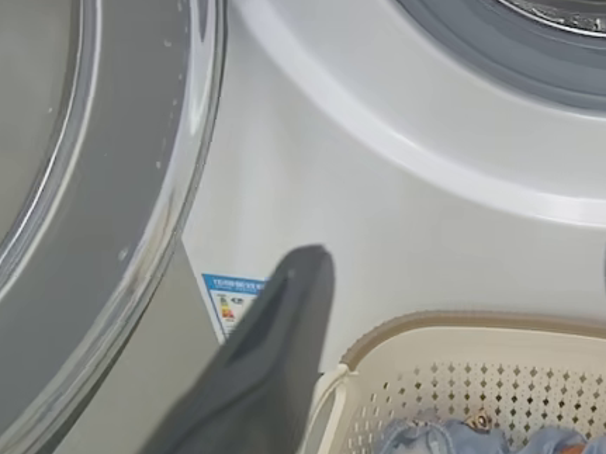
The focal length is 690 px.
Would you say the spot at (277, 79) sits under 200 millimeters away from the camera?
Nope
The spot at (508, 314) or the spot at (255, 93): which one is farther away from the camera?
The spot at (508, 314)
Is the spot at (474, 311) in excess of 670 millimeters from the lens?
Nope
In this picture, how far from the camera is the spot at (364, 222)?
481 millimeters
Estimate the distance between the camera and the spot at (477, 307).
508 millimeters
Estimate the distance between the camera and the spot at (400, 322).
496 millimeters
